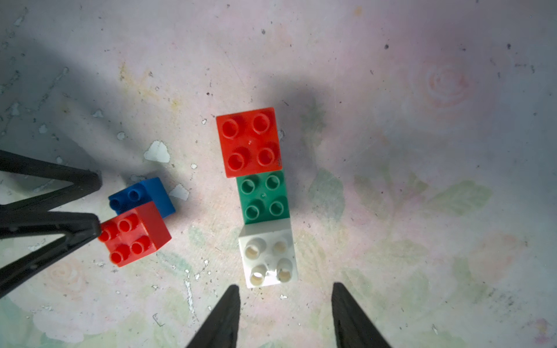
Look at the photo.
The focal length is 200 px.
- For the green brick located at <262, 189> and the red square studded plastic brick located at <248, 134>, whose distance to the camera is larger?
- the green brick
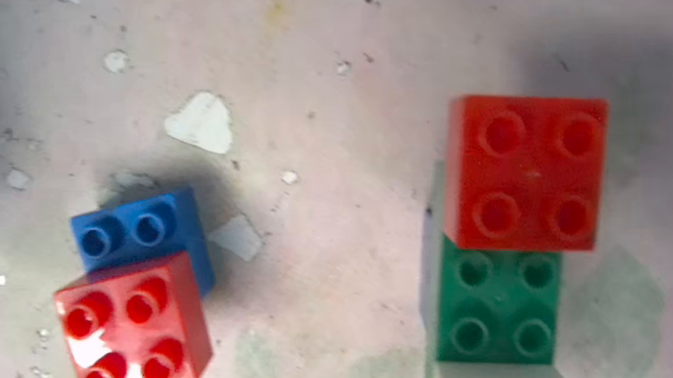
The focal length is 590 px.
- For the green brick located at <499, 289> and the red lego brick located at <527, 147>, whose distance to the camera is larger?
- the green brick
